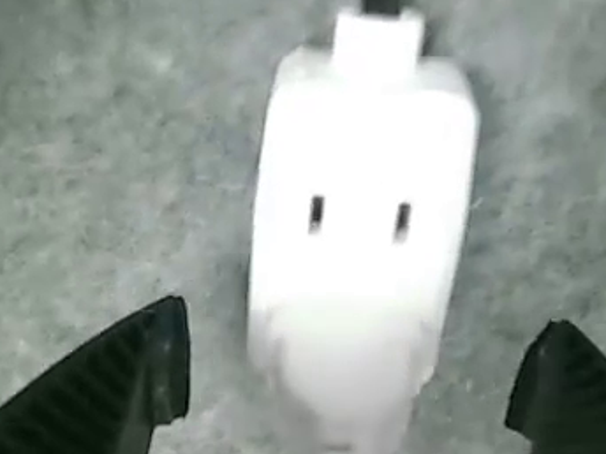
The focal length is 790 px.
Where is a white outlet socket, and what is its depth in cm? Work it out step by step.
Position in the image: (360, 215)
Edges: (249, 271), (448, 299)
Size in pixels = sqrt((448 - 249)^2 + (299 - 271)^2) = 201 px
Actual size: about 3.0 cm
Depth = focal length * actual size / size in pixels = 790 * 3.0 / 201 = 11.8 cm
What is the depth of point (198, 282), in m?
0.141
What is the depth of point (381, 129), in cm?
10.7
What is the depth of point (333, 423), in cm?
11.8
